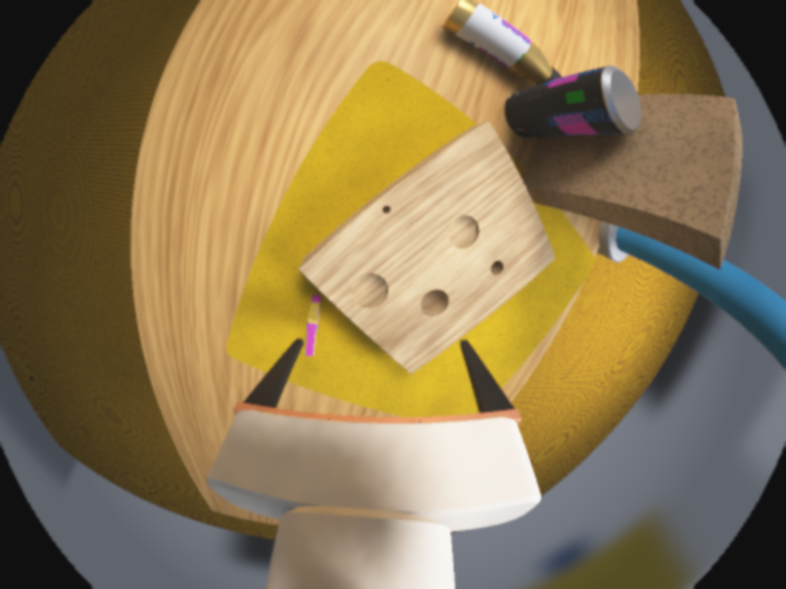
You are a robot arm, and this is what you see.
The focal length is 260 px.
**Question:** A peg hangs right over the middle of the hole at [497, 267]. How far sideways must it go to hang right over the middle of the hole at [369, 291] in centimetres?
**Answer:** Around 13 centimetres

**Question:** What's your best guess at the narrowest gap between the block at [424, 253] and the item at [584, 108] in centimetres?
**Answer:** Around 4 centimetres

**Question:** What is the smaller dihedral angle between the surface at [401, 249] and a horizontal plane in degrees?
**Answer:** Around 0°

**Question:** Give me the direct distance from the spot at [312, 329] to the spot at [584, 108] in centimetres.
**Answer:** Around 28 centimetres

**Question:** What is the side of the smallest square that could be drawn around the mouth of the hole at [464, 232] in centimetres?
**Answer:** Around 3 centimetres

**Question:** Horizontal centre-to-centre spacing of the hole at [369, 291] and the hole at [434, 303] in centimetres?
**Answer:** Around 6 centimetres

